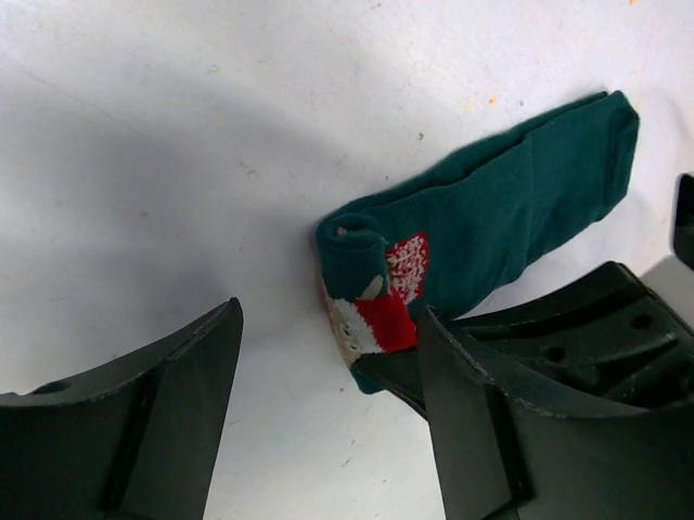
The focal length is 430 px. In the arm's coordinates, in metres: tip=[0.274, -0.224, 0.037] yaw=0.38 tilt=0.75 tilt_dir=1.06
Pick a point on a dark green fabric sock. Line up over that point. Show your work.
Dark green fabric sock: at (453, 233)
Spot straight below the gripper: (289, 282)
Gap right in the picture ≈ 0.077 m
Gap up in the picture ≈ 0.009 m
Picture right, in the arm's axes = (cos(yaw), sin(yaw)) = (cos(0.38), sin(0.38)) = (0.929, 0.371)
Picture up, in the arm's axes = (-sin(yaw), cos(yaw)) = (-0.371, 0.929)
Move = gap right * picture right + gap up * picture up = 0.077 * (0.929, 0.371) + 0.009 * (-0.371, 0.929) = (0.068, 0.037) m
New position = tip + move = (0.274, -0.224) + (0.068, 0.037) = (0.342, -0.187) m
Length of the move = sqrt(0.068^2 + 0.037^2) = 0.077 m
Lined up before moving (within 0.02 m)? 0.077 >= 0.02, so no
